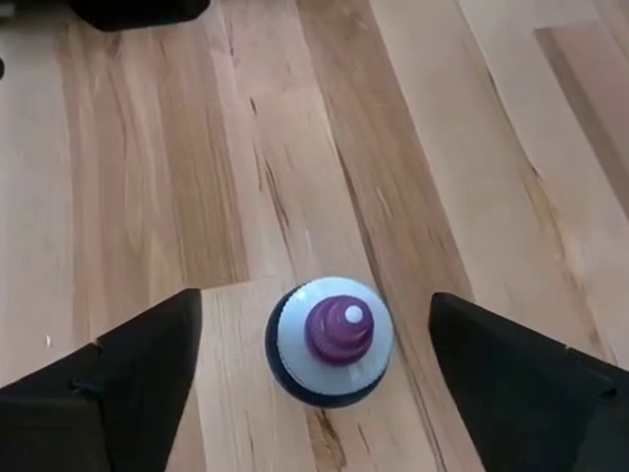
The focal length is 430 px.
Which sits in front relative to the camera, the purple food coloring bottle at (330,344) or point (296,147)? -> purple food coloring bottle at (330,344)
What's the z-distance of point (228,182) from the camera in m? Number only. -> 0.214
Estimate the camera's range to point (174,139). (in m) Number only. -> 0.220
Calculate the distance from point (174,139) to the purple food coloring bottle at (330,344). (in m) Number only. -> 0.167
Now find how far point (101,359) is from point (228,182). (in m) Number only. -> 0.156
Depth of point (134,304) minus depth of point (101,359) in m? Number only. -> 0.125
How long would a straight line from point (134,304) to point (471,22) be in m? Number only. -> 0.246
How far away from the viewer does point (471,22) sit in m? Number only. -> 0.258
